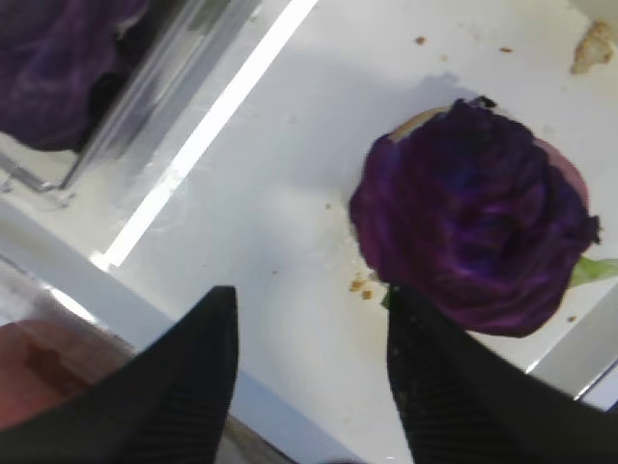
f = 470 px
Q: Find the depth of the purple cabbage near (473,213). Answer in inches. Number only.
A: 6.9
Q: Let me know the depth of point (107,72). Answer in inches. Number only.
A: 7.1
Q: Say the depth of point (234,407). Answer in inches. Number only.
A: 9.0
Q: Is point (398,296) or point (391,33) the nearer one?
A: point (398,296)
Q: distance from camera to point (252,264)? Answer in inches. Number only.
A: 9.1
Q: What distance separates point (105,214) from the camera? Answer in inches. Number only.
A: 8.9
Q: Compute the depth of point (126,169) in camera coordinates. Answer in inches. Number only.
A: 8.7
